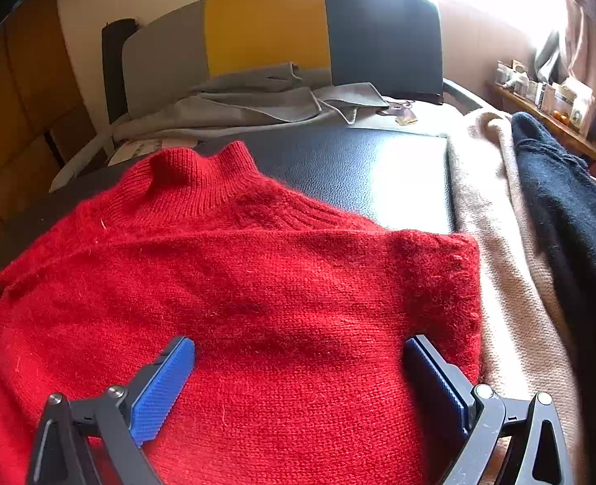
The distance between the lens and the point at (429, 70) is 22.8 inches.
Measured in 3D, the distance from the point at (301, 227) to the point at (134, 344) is 4.5 inches.
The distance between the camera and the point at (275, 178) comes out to 8.7 inches.
